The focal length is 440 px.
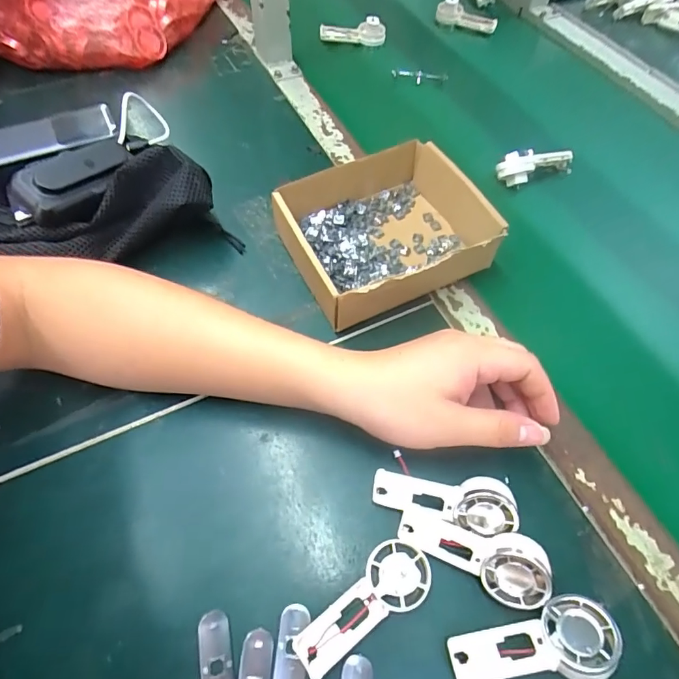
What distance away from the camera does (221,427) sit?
1.123 feet

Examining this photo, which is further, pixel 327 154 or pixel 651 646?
pixel 327 154

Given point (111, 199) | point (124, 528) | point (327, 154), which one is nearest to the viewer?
point (124, 528)

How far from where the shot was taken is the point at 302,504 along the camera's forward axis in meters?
0.32

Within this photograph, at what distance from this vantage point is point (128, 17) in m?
0.53

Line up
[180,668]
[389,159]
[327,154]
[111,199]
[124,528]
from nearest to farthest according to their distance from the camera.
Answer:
[180,668], [124,528], [111,199], [389,159], [327,154]

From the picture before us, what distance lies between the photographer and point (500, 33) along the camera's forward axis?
2.351ft

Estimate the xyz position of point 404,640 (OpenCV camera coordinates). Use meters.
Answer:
(0.040, 0.185, 0.273)

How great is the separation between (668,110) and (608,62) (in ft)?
0.38

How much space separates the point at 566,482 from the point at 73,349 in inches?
14.39

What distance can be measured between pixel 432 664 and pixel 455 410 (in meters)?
0.15

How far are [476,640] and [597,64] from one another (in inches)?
29.05

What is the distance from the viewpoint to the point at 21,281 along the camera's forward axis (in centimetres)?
29.5

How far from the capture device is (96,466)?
0.32m

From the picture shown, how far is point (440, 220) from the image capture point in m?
0.44

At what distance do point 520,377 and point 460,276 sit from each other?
135 millimetres

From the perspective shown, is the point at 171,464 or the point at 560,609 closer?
the point at 560,609

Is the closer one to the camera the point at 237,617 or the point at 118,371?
the point at 237,617

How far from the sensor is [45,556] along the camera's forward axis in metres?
0.29

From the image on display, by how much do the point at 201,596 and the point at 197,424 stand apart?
117 mm

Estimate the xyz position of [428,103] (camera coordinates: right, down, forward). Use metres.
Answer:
(0.129, -0.340, 0.642)

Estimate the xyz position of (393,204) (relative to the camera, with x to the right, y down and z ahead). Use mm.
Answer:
(56, -140, 460)

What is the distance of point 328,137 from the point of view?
52.5 centimetres
